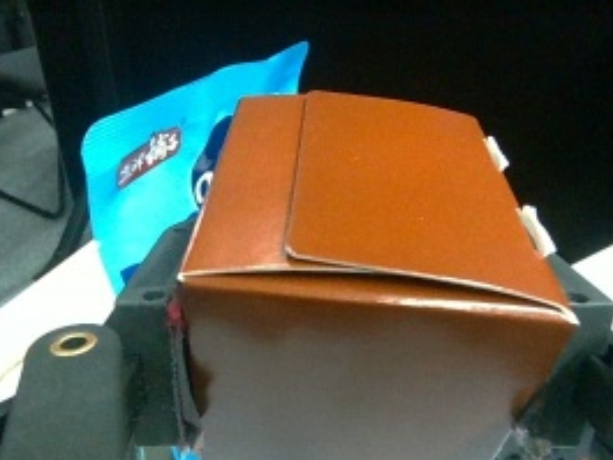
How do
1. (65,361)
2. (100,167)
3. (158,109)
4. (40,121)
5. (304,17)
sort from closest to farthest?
1. (65,361)
2. (100,167)
3. (158,109)
4. (304,17)
5. (40,121)

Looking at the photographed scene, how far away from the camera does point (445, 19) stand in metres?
0.917

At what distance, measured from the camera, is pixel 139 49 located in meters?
1.205

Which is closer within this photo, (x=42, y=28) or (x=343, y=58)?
(x=343, y=58)

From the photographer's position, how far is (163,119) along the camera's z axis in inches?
7.15

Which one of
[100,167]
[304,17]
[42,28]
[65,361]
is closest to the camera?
[65,361]

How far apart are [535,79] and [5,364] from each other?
92.0 centimetres

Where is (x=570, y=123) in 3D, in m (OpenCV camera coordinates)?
(0.482, -0.195, 0.930)

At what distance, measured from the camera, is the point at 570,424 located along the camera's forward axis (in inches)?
3.28

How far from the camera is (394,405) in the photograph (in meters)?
0.078

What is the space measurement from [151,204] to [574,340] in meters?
0.149

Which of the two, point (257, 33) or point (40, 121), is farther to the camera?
point (40, 121)

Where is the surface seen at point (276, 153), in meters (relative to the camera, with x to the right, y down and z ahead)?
(-0.006, -0.014, 0.094)

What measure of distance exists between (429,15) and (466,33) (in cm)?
7.5

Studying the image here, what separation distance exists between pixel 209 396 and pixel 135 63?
4.274 feet

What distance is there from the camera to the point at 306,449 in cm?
8.5

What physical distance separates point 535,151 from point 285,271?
3.343 ft

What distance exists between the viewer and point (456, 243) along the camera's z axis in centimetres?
7.5

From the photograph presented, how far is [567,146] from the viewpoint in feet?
3.115

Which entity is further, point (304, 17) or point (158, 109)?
point (304, 17)

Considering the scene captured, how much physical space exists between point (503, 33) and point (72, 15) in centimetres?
97.5

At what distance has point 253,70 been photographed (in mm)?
230

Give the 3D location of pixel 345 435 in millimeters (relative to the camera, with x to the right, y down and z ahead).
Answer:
(6, 34, 82)
